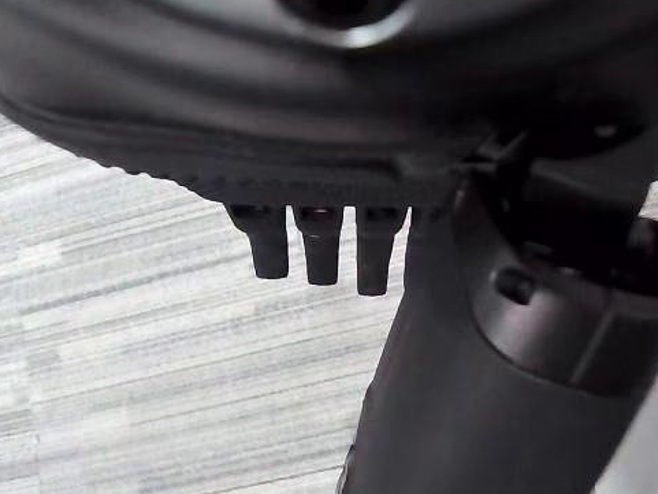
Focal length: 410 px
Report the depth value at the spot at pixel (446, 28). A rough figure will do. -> About 4 centimetres.
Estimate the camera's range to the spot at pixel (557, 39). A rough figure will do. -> Depth: 4 centimetres.
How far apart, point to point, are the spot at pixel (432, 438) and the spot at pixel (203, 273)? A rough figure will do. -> roughly 64 centimetres
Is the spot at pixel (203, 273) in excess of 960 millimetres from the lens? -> nope
